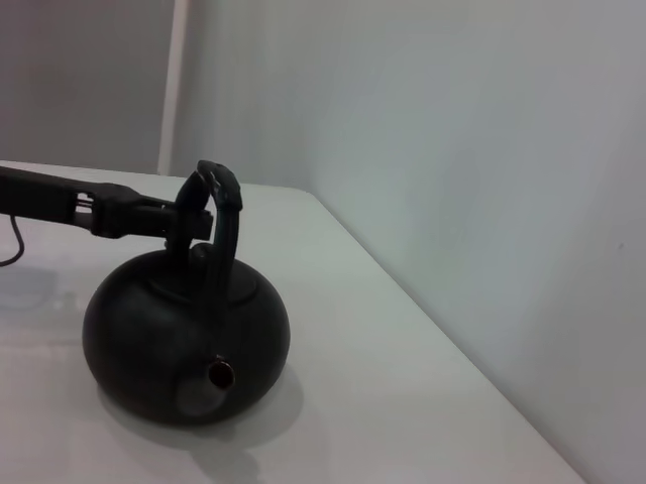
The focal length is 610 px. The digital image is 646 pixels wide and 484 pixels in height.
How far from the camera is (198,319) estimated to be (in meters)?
0.338

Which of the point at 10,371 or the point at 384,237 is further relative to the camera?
the point at 384,237

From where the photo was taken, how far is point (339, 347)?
1.656ft

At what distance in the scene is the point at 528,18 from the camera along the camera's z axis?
467 millimetres

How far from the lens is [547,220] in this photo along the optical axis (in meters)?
0.459

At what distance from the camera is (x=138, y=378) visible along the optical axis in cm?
33.7

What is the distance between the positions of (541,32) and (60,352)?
0.415 metres

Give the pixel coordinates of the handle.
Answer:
[221,217]

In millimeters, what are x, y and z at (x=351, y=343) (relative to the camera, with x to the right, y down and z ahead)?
(18, 84, 513)

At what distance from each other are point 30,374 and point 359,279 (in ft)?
1.048

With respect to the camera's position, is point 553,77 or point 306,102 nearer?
point 553,77

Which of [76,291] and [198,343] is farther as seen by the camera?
[76,291]

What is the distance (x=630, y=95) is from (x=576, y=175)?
0.064 metres

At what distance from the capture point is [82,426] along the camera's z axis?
14.59 inches

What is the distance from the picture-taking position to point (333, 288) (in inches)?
23.37

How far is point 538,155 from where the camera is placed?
1.522ft

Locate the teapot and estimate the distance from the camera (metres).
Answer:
[188, 337], 0.334 metres

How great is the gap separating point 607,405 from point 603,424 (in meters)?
0.013

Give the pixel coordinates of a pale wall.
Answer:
(453, 152)

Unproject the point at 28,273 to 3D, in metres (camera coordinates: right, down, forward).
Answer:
(-0.247, 0.025, 0.506)
